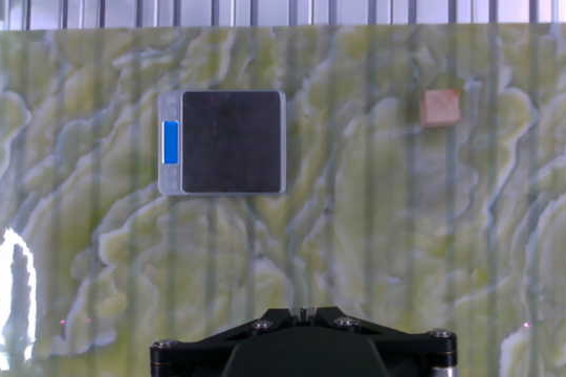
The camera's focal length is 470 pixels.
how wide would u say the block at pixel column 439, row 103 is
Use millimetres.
35 mm
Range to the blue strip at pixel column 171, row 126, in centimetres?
47.6 cm
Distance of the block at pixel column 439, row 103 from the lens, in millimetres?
447 mm
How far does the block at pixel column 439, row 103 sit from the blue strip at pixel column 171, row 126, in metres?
0.263 m
